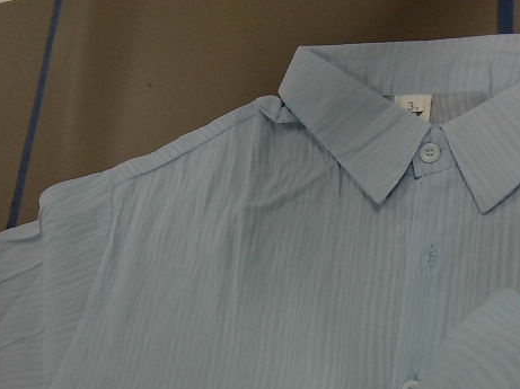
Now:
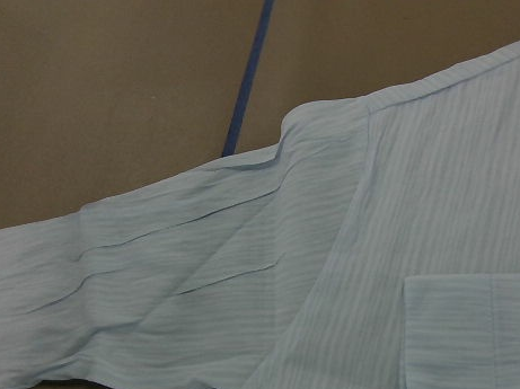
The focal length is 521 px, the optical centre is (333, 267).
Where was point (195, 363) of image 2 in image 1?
out of view
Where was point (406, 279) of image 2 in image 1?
[133, 342]
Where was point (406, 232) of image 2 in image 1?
[136, 300]
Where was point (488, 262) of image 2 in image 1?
[192, 326]
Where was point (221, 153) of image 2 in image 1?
[3, 227]
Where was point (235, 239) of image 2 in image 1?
[13, 309]
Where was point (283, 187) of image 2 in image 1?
[48, 259]
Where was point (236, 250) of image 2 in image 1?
[14, 319]
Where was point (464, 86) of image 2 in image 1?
[186, 158]
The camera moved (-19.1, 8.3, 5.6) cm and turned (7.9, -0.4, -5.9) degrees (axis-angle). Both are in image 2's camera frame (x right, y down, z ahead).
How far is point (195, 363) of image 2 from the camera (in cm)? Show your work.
Same point in image 1: out of view, so can't triangulate
Depth by eye ≈ 32.8 cm
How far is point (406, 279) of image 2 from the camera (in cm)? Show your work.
Same point in image 1: (133, 342)
Lens distortion: small
Without the rotation = (133, 342) rotated by (-7.9, 0.4, 5.9) degrees = (121, 395)
Disparity in x = 121 - 406 = -285 px
Pixels from centre = 121 - 333 = -212 px
Depth = (focal length × move right - pixels from centre × move ahead) / disparity = (521 × (-19.1) - (-212) × 5.6) / (-285) = (-9951.1 - (-1187.2)) / (-285) = -8763.9 / (-285) = 30.8 cm
